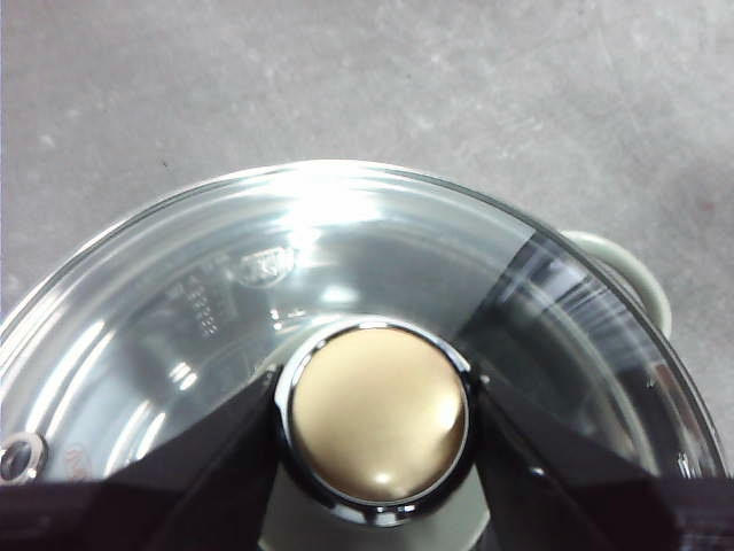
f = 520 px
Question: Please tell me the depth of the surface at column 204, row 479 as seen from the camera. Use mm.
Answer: 79 millimeters

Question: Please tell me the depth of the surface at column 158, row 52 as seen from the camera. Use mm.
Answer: 450 millimeters

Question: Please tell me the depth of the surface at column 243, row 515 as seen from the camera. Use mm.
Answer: 95 millimeters

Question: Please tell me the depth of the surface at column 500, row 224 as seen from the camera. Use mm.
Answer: 213 millimeters

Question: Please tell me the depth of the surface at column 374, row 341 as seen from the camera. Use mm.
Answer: 114 millimeters

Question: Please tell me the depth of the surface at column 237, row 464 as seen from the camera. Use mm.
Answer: 91 millimeters

